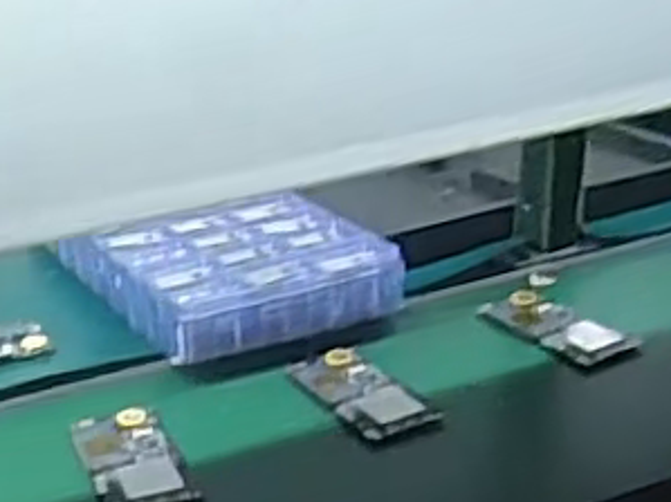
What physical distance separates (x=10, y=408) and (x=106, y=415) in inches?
2.93

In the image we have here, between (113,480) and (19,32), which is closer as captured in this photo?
(19,32)

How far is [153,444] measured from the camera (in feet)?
2.863

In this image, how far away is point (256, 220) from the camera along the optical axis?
3.761ft

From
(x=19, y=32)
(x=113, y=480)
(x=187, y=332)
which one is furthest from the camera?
(x=187, y=332)

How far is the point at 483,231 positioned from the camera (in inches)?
48.68

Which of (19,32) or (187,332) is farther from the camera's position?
(187,332)

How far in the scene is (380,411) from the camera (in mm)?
926

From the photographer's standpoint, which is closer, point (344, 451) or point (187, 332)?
point (344, 451)

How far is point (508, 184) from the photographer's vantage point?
1.262 metres

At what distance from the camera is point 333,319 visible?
3.385 feet

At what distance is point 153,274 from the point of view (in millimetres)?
1030

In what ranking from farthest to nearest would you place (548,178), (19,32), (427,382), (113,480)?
(548,178), (427,382), (113,480), (19,32)

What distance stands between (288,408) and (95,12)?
774 millimetres

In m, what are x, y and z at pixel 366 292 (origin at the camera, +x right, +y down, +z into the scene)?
(0.025, 0.034, 1.039)

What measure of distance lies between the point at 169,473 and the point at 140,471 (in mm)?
21

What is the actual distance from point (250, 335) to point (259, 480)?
0.170m

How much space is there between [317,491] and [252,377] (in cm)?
16.8

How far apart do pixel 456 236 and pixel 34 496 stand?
561mm

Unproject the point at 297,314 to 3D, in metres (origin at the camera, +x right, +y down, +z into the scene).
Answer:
(-0.031, 0.051, 0.999)

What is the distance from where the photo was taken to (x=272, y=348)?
998 millimetres

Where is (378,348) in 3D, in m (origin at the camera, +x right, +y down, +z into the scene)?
(0.037, 0.086, 1.105)

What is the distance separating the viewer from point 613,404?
3.512 ft
